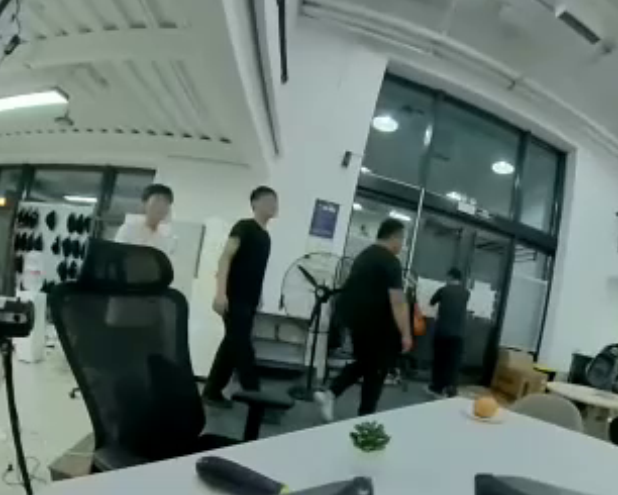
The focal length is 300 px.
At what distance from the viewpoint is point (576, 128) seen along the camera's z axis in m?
3.90

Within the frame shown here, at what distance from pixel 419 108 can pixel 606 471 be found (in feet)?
16.00

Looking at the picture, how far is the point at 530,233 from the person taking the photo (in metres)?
4.02

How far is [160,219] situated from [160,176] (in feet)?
2.49

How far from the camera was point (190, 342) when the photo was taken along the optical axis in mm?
3131

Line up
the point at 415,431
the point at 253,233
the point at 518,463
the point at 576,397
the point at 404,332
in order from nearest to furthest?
the point at 518,463 → the point at 415,431 → the point at 576,397 → the point at 404,332 → the point at 253,233

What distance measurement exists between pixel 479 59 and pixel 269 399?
4.85 meters

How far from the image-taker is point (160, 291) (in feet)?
3.65

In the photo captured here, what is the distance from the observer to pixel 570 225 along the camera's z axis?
12.429ft

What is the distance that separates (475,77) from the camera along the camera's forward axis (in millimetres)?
4111

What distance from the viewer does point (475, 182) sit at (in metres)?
4.19

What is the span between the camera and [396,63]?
4179 mm

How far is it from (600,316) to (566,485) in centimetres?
541.9

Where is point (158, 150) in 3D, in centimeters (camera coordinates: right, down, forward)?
(-184.1, -120.5, 387.7)

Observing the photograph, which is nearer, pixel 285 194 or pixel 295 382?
pixel 295 382

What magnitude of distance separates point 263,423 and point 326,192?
265.8 centimetres

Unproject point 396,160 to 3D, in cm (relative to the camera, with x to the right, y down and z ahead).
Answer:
(114.1, -123.6, 418.0)

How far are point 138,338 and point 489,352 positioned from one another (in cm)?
435.8

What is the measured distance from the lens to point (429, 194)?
4.05m

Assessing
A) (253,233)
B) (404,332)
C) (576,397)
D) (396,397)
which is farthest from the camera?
(396,397)

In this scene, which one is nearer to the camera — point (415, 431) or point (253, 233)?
point (415, 431)

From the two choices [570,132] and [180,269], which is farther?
[570,132]

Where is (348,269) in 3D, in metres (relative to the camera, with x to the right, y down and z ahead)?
(0.457, 0.256, 3.668)
